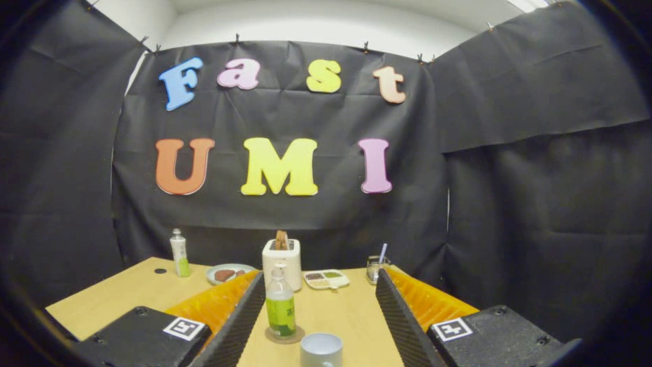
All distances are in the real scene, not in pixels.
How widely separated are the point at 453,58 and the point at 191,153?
5.069ft

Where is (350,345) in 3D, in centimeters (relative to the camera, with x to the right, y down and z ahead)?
(5.7, 39.8, 36.0)

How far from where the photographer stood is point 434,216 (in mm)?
1090

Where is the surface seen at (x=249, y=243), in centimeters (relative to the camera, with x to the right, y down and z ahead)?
(-33.4, 30.3, 92.7)

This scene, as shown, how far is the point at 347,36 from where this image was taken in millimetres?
1193

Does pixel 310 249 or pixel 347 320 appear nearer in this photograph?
pixel 347 320

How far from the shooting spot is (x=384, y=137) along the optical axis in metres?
1.11

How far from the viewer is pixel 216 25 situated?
1.03 m

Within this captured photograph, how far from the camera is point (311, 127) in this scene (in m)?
1.08

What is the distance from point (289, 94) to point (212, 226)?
32.68 inches

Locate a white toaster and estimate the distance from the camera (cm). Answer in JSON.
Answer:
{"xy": [283, 259], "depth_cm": 66.4}

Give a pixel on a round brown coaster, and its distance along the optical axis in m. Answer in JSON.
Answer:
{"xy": [289, 340], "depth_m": 0.376}

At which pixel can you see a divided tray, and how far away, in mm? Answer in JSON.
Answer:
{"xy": [326, 279], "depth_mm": 770}

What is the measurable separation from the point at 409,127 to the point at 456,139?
27.4cm

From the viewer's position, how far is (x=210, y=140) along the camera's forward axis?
3.187ft

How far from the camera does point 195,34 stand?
1.00m

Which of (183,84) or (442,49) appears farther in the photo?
(442,49)

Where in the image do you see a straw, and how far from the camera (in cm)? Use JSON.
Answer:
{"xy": [384, 251], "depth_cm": 82.6}

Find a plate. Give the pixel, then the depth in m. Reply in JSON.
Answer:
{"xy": [227, 272], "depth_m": 0.744}

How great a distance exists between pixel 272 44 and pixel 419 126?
104.1 centimetres

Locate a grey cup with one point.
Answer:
[322,353]

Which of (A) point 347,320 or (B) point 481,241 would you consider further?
(B) point 481,241

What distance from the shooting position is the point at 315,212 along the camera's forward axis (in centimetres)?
100.2
